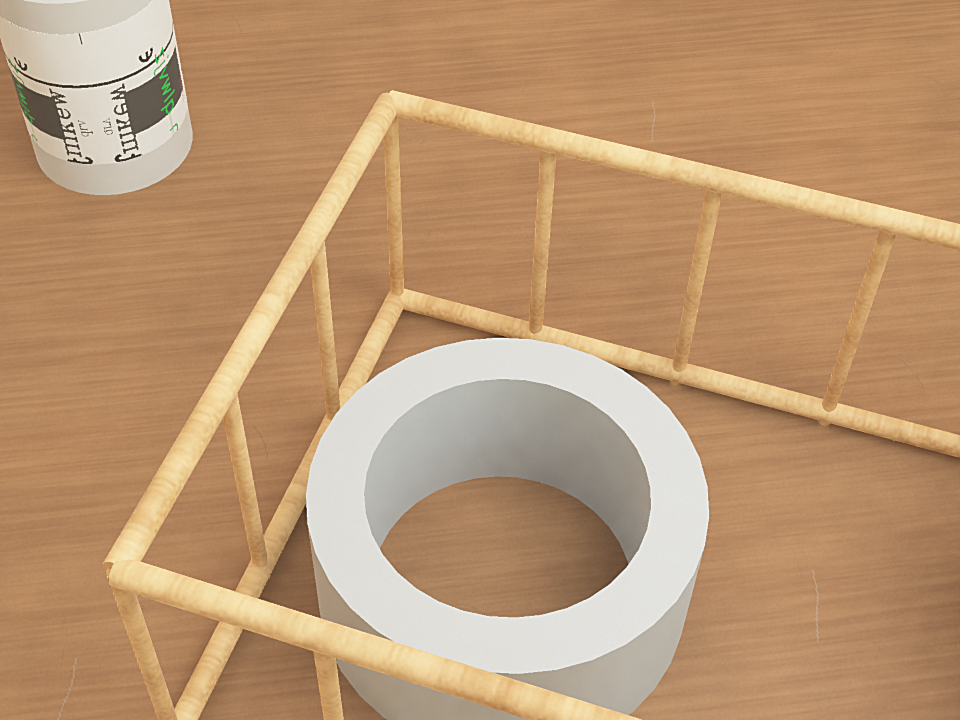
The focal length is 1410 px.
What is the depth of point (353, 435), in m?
0.385
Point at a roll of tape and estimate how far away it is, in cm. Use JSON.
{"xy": [528, 436], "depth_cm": 41.8}
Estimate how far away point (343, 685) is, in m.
0.390
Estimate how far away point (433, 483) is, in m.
0.427
